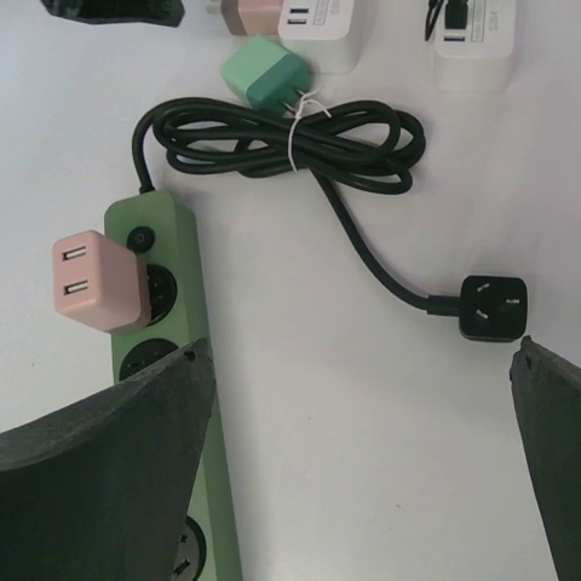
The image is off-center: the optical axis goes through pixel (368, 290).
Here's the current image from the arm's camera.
In the camera frame (x forward, y left, z up), what are the coordinates of the green power strip if the origin is placed at the point where the gripper's fingertips meet? Use inches.
(5.8, 4.5, 1.6)
Tell me where the adapter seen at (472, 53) is, measured from the fingertips: x, y, z in inches, camera axes x forward, y left, z up.
(6.6, -2.6, 6.3)
What are the components, in inches, of the vector that starts at the fingertips and ends at the plug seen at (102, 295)? Use camera axes x forward, y left, z up.
(3.6, 4.8, 0.6)
